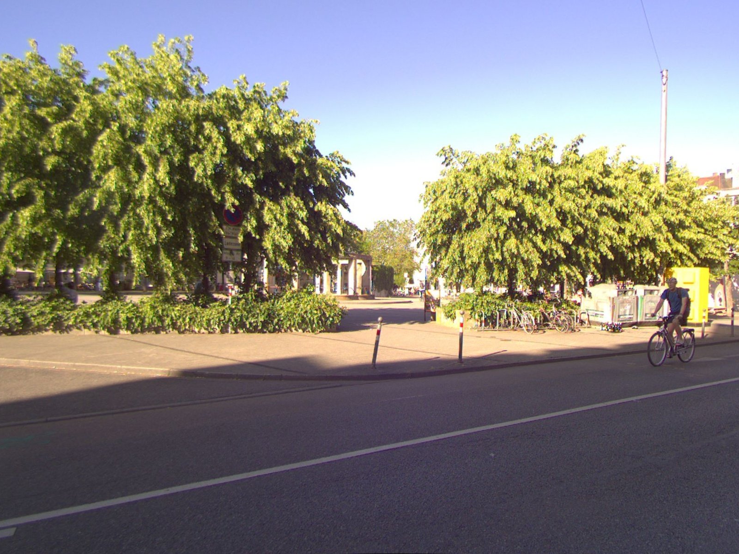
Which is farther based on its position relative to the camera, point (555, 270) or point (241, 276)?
point (555, 270)

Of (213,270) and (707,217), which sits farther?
(707,217)

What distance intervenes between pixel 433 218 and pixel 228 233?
23.2ft

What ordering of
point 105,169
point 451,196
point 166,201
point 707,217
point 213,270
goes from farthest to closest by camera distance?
1. point 707,217
2. point 451,196
3. point 213,270
4. point 166,201
5. point 105,169

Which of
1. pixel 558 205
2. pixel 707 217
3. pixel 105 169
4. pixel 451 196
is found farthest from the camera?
pixel 707 217

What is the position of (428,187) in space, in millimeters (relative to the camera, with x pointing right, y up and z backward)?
(2258, 3284, -17223)

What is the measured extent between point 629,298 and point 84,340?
1751 cm

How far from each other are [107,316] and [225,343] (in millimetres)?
4093

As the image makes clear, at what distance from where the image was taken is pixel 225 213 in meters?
13.7

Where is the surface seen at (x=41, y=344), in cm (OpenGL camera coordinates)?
(-730, -145, -1066)

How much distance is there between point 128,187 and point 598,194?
1593cm

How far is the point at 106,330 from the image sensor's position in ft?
43.4

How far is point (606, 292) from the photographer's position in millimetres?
16432

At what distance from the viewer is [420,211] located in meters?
18.6

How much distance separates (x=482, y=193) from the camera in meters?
15.7

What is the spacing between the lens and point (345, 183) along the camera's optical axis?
49.5ft

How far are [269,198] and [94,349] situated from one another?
605 cm

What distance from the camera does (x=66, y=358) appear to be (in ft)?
29.1

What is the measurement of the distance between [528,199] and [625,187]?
5.09 m

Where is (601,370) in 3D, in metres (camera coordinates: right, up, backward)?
(4.34, -1.67, -8.23)

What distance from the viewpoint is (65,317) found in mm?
12955

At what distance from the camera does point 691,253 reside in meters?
19.7

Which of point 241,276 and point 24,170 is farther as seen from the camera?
point 241,276
